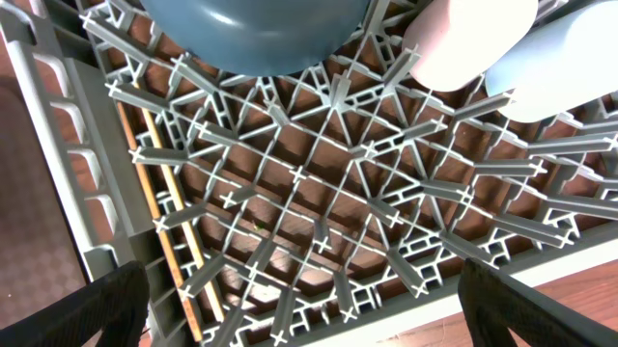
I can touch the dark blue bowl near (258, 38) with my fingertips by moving 35 millimeters left, 66 millimeters up and 170 millimeters forward.
